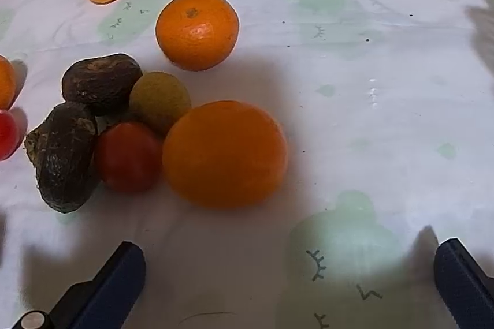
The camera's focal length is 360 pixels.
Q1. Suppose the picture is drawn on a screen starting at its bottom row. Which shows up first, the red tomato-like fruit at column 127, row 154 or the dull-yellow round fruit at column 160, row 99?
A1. the red tomato-like fruit

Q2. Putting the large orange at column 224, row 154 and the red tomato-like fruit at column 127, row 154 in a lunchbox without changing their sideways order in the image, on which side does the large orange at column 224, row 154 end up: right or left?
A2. right

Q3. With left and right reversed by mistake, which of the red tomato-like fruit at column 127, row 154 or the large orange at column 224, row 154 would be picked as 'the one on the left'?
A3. the large orange

